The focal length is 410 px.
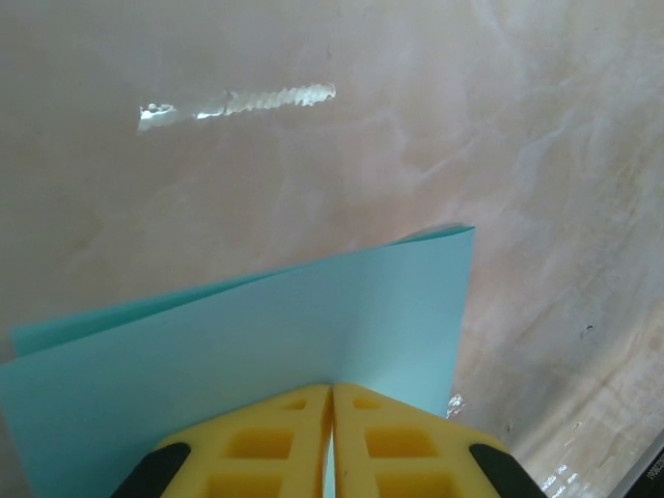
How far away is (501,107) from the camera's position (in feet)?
0.310

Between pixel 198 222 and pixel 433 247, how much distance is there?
0.184ft

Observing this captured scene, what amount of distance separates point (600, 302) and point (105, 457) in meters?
0.186

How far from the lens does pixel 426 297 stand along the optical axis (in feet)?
0.331

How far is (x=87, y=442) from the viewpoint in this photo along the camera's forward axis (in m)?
0.064

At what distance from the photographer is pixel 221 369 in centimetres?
7.4

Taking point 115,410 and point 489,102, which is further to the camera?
point 489,102

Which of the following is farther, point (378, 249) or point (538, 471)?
point (538, 471)

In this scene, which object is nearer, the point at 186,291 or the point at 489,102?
the point at 186,291

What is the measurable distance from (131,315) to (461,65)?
0.254ft

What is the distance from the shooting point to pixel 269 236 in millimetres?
70

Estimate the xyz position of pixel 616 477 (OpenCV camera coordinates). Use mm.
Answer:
(227, 175, 315)

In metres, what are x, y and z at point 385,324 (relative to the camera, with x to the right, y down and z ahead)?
(0.014, 0.017, 0.095)

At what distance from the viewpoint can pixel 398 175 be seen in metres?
0.083

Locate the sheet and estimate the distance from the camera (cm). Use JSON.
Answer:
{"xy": [260, 332], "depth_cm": 7.6}

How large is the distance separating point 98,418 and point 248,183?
0.144 feet

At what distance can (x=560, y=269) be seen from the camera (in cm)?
13.9

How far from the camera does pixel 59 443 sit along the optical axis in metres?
0.061
